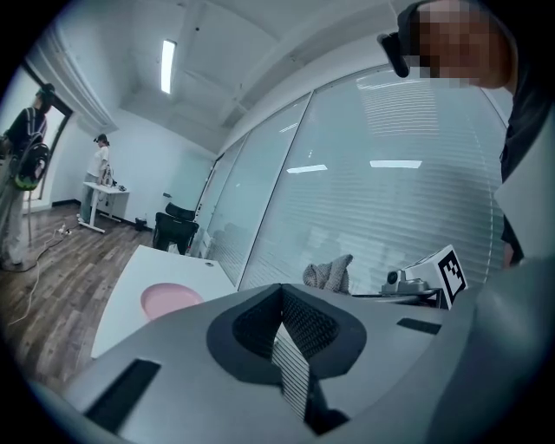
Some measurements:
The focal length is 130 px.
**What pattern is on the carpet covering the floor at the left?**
It's wood-look flooring, not carpet.

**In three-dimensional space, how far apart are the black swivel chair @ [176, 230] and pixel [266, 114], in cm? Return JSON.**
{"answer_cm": 184}

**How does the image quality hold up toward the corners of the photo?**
The corners are dark and the view is strongly curved, as with a fisheye lens.

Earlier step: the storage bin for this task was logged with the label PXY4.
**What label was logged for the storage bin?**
PXY4

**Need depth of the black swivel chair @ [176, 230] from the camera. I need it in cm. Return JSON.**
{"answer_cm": 132}

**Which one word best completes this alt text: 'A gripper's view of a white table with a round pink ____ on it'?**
Plate

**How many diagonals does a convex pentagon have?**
A convex pentagon has five diagonals.

